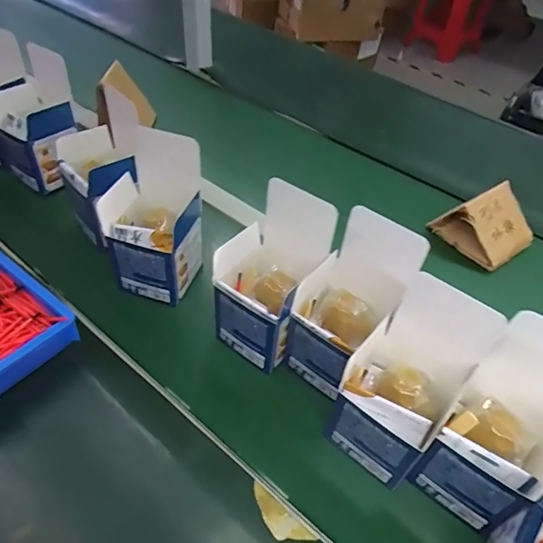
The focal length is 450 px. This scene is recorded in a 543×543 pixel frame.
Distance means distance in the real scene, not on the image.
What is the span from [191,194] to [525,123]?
6.159 ft

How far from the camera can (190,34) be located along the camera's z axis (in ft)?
3.377

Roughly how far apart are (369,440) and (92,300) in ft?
1.633

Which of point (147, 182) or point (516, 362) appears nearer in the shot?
point (516, 362)

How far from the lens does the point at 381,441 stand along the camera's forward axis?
390mm

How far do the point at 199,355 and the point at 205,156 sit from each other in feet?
3.646

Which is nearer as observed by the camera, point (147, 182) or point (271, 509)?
point (271, 509)

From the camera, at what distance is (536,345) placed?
1.173 ft

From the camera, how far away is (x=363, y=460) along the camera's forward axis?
1.395ft

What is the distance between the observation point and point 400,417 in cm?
37.8

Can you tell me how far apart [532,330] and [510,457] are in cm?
11.2

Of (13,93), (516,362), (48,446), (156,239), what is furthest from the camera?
(13,93)

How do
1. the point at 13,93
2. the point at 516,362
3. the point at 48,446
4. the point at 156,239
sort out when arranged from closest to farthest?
the point at 516,362 < the point at 48,446 < the point at 156,239 < the point at 13,93

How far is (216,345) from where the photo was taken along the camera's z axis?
531 millimetres

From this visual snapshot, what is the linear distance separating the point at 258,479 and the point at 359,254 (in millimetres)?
235

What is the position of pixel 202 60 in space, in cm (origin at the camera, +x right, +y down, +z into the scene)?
(-16.4, -49.9, 107.0)

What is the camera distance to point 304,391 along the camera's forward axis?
1.655 ft

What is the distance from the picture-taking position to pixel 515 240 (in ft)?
2.120

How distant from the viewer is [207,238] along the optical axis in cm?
60.8

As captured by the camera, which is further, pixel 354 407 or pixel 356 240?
pixel 356 240

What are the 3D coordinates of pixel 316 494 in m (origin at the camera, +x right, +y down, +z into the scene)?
(0.051, 0.255, 0.517)

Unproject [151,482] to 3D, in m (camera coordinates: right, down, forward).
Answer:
(-0.112, 0.197, 0.423)

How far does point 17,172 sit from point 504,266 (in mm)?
723
